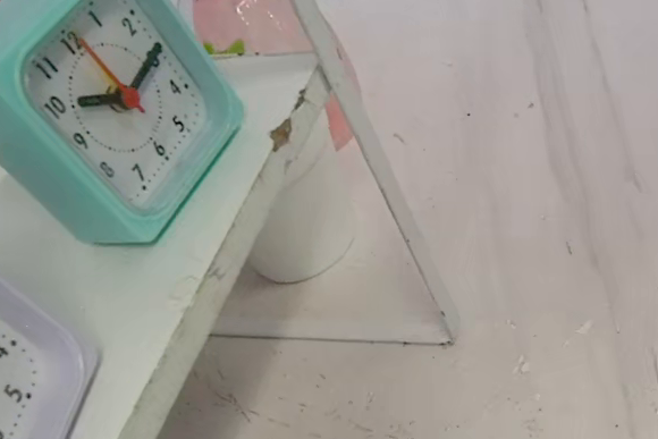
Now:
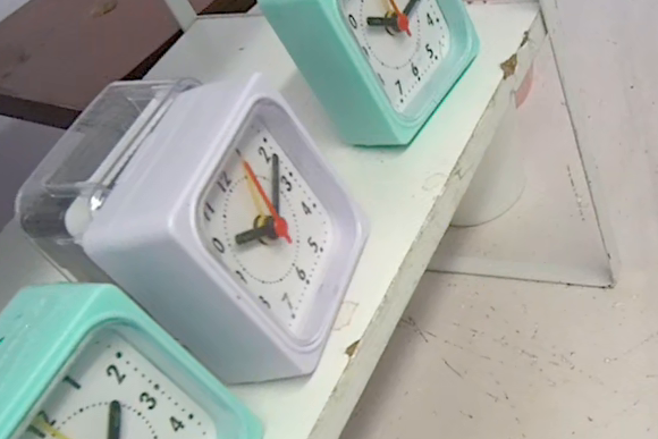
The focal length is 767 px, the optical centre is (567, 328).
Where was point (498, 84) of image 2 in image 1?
[268, 156]
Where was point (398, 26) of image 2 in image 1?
[126, 103]
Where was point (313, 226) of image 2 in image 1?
[13, 369]
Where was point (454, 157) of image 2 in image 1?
[210, 253]
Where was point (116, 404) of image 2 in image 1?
out of view
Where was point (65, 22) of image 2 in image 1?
out of view
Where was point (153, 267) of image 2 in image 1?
out of view
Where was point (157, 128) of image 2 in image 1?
out of view
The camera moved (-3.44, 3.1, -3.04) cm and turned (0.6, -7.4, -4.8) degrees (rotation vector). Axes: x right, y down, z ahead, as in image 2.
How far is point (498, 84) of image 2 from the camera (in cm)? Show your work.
Same point in image 1: (268, 156)
Lens distortion: small, but non-square pixels can throw off triangulation
Estimated depth ~ 29.2 cm
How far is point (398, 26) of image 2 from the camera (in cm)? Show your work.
Same point in image 1: (126, 103)
Lens distortion: small, but non-square pixels can throw off triangulation
Estimated depth ~ 27.0 cm
